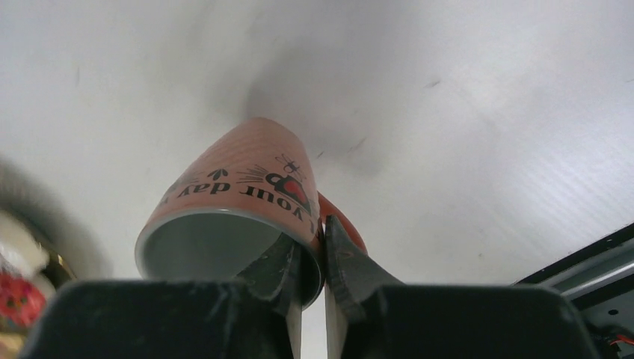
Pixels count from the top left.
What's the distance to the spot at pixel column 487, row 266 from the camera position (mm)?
~246 millimetres

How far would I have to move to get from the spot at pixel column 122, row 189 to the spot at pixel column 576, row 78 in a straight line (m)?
~0.325 metres

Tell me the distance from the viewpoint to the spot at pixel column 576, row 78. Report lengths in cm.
~16.8 centimetres

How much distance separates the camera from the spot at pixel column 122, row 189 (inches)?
~10.7 inches

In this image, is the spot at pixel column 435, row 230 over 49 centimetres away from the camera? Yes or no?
no

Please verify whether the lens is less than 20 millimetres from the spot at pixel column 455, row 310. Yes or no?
no

